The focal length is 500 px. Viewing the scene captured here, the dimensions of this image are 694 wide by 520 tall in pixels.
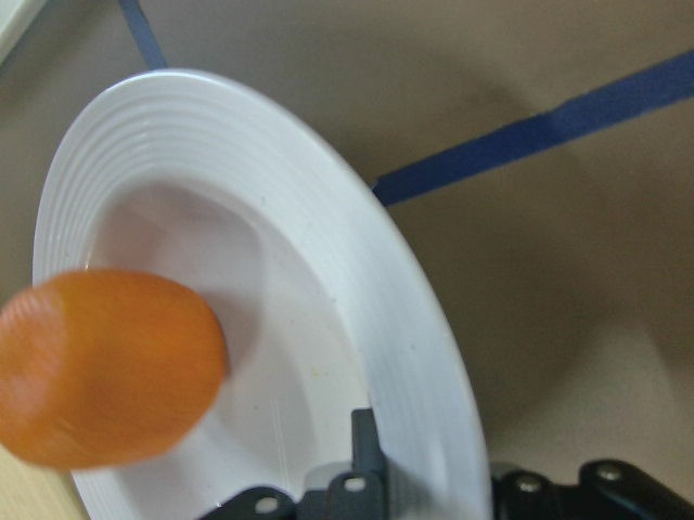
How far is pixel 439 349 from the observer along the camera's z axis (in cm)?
10.8

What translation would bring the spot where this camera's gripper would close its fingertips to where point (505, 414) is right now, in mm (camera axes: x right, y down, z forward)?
(39, -7, 5)

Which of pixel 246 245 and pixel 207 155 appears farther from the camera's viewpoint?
pixel 246 245

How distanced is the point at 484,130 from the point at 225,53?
0.312ft

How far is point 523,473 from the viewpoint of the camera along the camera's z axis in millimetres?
113

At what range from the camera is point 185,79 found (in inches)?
4.93

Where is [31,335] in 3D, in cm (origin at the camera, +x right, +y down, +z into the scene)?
(-9.3, 2.2, 14.8)

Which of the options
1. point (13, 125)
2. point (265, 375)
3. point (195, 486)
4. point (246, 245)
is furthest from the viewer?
point (13, 125)

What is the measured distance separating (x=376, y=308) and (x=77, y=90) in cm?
18.6

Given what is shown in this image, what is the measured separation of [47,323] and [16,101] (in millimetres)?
158

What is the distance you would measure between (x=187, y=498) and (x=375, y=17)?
197 millimetres

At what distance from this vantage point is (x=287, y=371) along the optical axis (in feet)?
0.57

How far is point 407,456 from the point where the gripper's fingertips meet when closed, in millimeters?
50

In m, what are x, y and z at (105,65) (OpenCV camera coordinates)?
(-0.100, -0.080, 0.207)

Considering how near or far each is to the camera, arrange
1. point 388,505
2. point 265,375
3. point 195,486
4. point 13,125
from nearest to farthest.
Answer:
1. point 388,505
2. point 265,375
3. point 195,486
4. point 13,125

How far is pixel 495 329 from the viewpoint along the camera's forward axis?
0.16 meters

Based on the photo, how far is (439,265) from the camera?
0.16 m

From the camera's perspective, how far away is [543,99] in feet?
0.43

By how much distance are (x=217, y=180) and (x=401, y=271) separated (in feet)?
0.18

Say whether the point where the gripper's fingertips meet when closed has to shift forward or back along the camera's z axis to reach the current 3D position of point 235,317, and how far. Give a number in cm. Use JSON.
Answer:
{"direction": "forward", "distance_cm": 1.9}

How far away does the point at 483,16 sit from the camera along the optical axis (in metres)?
0.13

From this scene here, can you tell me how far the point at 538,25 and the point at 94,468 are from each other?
7.16 inches

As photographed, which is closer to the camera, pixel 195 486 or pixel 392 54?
pixel 392 54

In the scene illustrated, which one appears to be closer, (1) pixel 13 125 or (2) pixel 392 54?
(2) pixel 392 54

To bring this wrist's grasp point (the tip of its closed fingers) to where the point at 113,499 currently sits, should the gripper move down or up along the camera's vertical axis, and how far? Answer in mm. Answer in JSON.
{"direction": "down", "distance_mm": 45}

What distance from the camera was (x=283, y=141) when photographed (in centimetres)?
11.6

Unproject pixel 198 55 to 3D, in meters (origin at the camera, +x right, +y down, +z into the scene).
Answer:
(-0.054, -0.074, 0.182)
